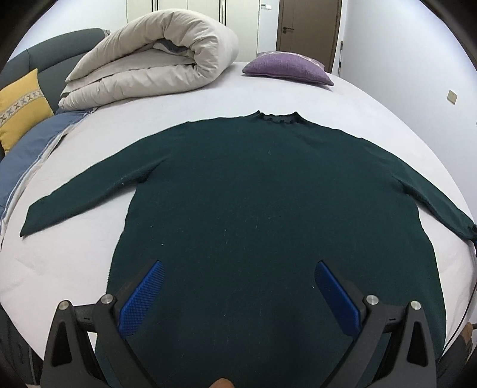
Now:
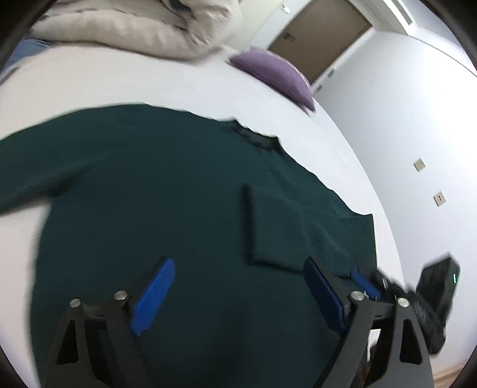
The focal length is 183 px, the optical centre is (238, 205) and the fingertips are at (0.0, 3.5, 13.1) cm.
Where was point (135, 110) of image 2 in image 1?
[181, 127]
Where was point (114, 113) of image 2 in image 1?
[167, 132]
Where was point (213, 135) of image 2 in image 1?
[243, 126]
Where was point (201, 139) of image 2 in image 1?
[234, 130]
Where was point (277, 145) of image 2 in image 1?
[298, 117]
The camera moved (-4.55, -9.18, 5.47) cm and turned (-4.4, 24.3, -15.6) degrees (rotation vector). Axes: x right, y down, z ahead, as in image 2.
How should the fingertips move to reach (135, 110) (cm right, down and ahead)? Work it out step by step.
Same point in image 1: (181, 127)
Lens distortion: too large to triangulate
Depth ≈ 19.8 cm
Right of the camera ≈ -14.3 cm
Down from the camera ≈ -13.2 cm
Offset = (right, down, depth) − fingertips = (-14.3, -13.2, 19.8) − (0.0, 3.5, 13.1) = (-14.3, -16.7, 6.7) cm
Between the fingers? no
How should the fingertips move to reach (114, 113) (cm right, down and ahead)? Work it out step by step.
Same point in image 1: (167, 132)
Lens distortion: too large to triangulate
Depth ≈ 17.8 cm
Right of the camera ≈ -16.4 cm
Down from the camera ≈ -12.3 cm
Offset = (right, down, depth) − fingertips = (-16.4, -12.3, 17.8) − (0.0, 3.5, 13.1) = (-16.4, -15.8, 4.7) cm
Between the fingers? no
